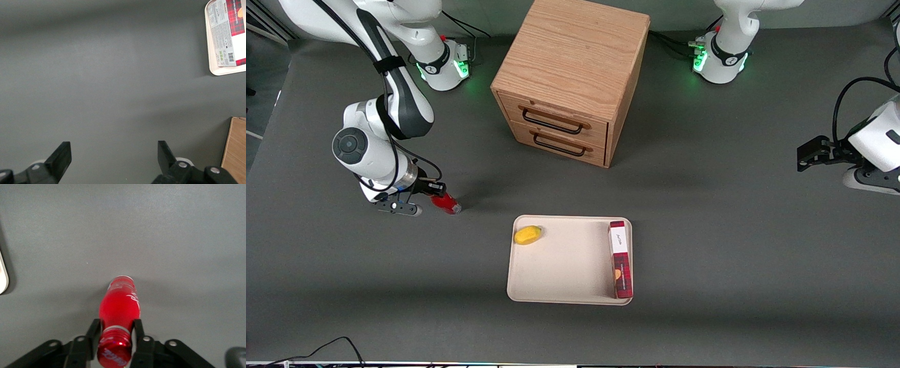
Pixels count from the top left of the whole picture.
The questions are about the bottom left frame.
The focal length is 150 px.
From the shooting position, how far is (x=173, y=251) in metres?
0.27

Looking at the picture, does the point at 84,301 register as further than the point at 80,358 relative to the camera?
Yes

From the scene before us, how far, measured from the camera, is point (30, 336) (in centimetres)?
30.0

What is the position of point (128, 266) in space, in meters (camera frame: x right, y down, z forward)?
(0.007, -0.018, 0.273)

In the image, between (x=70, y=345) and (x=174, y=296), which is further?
(x=174, y=296)

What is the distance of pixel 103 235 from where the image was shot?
263 millimetres

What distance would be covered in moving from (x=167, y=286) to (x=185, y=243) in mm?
85

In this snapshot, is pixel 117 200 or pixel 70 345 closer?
pixel 70 345

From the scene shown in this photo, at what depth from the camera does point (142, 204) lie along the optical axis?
25.3 cm

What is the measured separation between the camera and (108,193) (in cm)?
25.0

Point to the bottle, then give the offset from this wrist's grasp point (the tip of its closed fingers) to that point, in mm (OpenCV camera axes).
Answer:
(119,302), offset (4, -25, 6)

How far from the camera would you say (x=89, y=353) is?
0.370 ft

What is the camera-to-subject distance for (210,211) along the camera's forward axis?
0.25 meters

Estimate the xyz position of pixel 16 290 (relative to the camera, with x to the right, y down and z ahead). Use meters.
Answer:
(-0.209, 0.027, 0.282)

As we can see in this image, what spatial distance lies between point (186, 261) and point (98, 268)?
163mm

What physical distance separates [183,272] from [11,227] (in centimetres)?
32.3

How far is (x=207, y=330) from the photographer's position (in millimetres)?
298

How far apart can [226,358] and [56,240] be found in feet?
1.37
